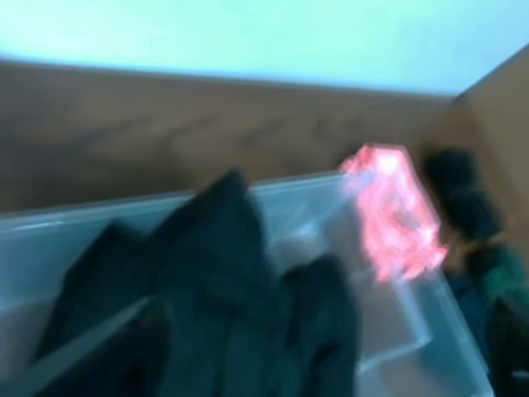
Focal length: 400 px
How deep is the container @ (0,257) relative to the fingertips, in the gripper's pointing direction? The container @ (0,257) is 0.129 m ahead.
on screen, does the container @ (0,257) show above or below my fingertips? The container @ (0,257) appears above the fingertips in the frame.
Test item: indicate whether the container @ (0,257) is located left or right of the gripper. Pretty sure it's left.
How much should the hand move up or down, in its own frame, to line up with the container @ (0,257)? Move 0.083 m down.
